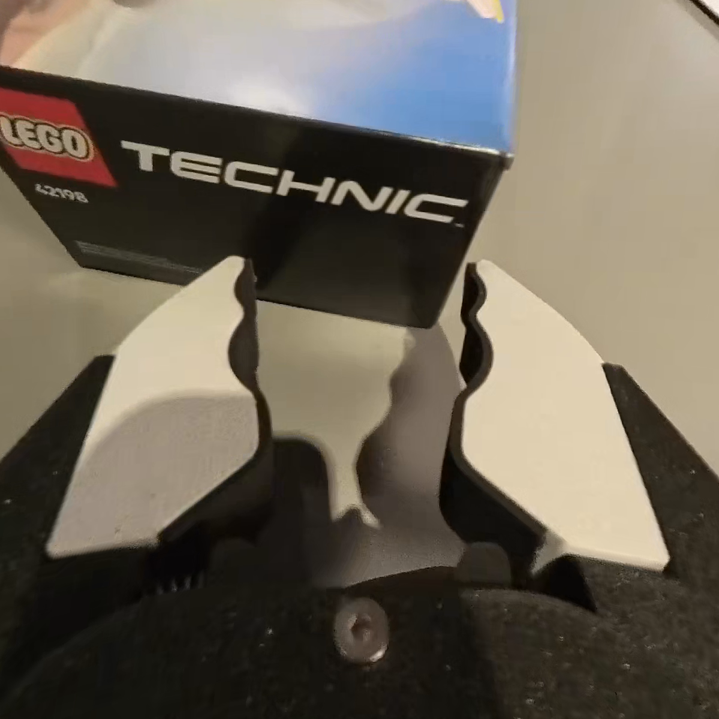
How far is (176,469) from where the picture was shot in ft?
0.239

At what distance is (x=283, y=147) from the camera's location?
110mm

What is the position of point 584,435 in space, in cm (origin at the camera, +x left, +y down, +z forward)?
(-3.6, 1.1, 8.0)

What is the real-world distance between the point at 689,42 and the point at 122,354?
0.345m

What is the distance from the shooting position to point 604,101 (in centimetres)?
23.8

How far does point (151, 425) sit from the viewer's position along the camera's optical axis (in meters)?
0.079

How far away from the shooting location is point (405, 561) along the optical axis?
159mm

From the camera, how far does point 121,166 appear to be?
0.412ft

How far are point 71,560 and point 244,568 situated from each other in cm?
2.2

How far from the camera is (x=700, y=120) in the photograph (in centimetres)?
23.6

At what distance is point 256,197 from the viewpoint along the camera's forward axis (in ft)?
0.422

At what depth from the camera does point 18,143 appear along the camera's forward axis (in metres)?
0.123

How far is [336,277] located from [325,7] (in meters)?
0.078

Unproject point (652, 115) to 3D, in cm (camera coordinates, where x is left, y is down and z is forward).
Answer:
(-15.3, -12.8, 23.6)

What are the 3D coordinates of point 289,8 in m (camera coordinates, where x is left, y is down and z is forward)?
(0.018, -0.093, 0.116)
